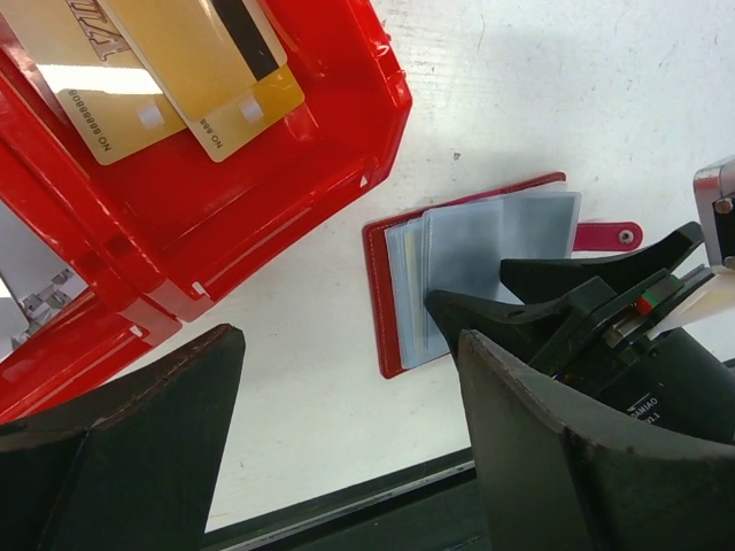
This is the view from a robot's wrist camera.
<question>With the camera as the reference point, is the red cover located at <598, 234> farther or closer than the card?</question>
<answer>farther</answer>
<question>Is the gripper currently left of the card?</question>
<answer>nope</answer>
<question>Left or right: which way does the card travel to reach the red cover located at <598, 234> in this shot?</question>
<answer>right</answer>
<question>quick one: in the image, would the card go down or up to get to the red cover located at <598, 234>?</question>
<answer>down</answer>
